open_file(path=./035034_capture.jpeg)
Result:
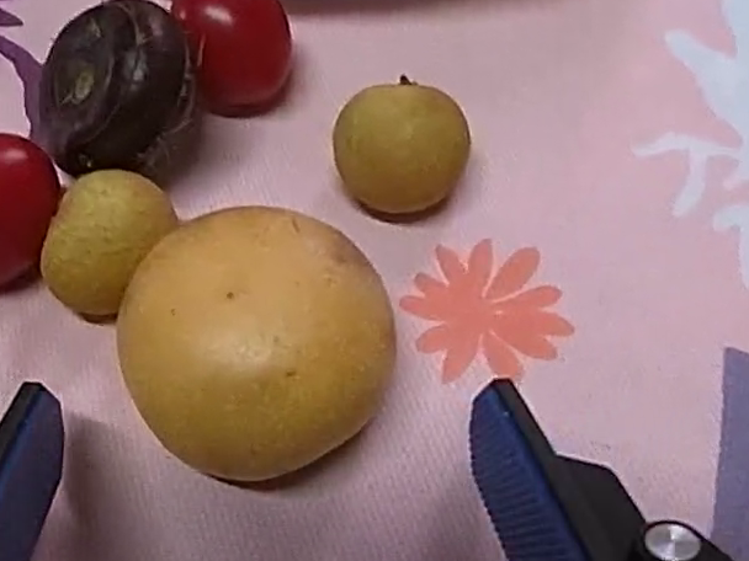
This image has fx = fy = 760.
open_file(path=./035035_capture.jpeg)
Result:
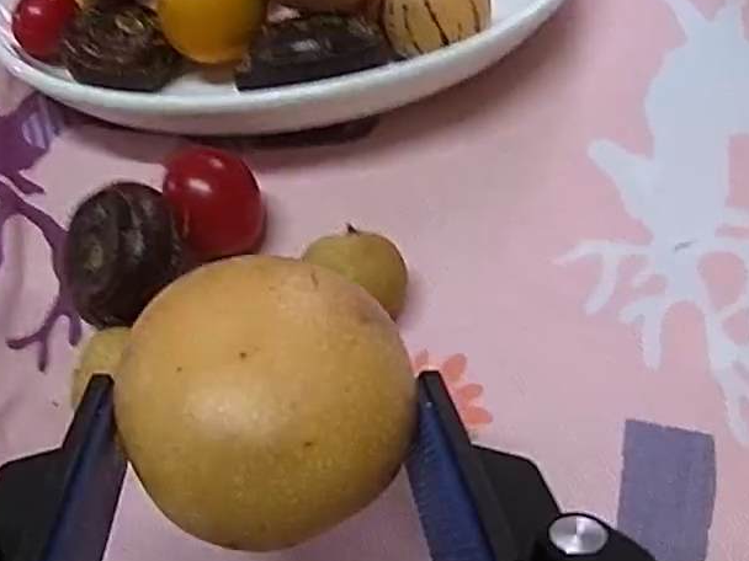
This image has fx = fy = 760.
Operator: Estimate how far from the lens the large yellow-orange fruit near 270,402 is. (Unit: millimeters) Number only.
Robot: 96
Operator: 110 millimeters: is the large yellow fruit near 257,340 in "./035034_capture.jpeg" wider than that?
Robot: no
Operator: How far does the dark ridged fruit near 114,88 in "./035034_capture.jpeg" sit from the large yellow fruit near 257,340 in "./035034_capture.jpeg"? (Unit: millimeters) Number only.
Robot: 64
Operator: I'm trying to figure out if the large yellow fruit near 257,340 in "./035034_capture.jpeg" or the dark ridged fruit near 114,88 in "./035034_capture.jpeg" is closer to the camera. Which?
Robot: large yellow fruit
